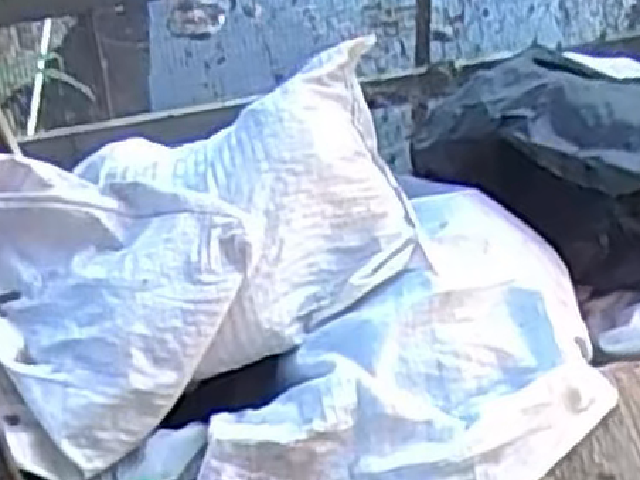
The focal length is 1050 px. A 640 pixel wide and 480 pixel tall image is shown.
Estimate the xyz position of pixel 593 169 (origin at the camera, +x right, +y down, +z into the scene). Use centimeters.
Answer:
(41.8, -11.1, 165.7)

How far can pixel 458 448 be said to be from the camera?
54.61 inches

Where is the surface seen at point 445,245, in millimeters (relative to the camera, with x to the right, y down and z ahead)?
(180, 7, 1557)

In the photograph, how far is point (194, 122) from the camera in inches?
94.76

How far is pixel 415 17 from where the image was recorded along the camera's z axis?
230.3 cm

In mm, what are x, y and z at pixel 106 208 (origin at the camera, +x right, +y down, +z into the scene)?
(-317, -46, 1551)

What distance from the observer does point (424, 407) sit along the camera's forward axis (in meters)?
1.434

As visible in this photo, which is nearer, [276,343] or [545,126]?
[276,343]

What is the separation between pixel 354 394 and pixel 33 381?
435mm

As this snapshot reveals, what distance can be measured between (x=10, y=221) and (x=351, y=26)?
1032 mm

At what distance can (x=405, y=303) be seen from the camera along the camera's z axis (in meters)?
1.482

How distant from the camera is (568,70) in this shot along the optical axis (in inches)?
70.33

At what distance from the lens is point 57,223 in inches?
60.59

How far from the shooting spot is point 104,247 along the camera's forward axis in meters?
1.521

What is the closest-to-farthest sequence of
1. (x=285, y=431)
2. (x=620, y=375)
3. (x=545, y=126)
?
(x=285, y=431)
(x=620, y=375)
(x=545, y=126)

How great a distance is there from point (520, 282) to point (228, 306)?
0.403 metres

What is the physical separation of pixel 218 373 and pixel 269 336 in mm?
95

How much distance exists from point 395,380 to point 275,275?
22.2cm

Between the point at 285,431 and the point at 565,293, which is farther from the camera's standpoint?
the point at 565,293

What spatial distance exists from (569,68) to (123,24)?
95.2 cm

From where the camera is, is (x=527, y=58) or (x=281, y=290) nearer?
(x=281, y=290)

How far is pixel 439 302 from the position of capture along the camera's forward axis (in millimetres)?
1472

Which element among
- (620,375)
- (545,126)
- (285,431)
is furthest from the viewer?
(545,126)
